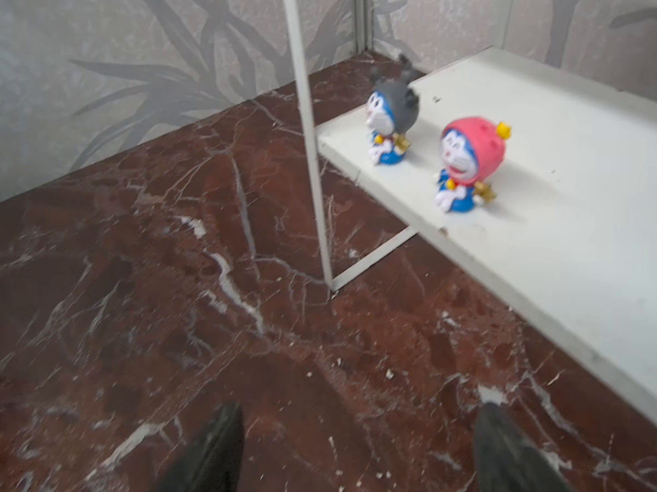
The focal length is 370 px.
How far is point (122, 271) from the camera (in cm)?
38.7
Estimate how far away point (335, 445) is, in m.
0.266
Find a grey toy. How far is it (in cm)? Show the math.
Position in the image: (394, 100)
Endpoints: (366, 109), (419, 109)
Size in the image = 419 - 366 = 53 px
Physical size ≈ 2.8 cm
Distance = focal length × physical size / size in the image = 370 × 2.8 / 53 = 19.5 cm
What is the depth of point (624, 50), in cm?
46.9
